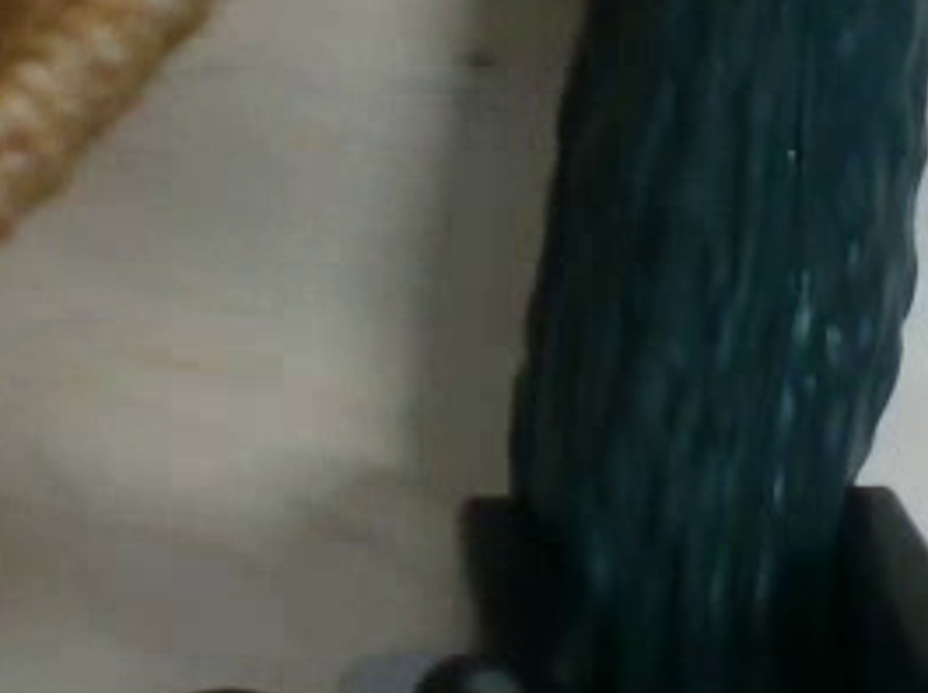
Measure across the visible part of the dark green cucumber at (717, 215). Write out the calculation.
Real size ≈ 3.2 cm
Endpoints: (550, 195), (915, 240)
Size in the image = √((915 − 550)² + (240 − 195)²) = 368 px
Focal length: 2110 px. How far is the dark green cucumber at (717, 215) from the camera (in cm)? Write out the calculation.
Depth = focal length × real size ÷ size in the image = 2110 × 3.2 ÷ 368 = 18.3 cm
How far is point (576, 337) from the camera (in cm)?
18.8
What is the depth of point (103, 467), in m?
0.22
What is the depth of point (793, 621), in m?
0.19
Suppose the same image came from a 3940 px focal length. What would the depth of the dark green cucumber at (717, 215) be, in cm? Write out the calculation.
Depth = focal length × real size ÷ size in the image = 3940 × 3.2 ÷ 368 = 34.3 cm
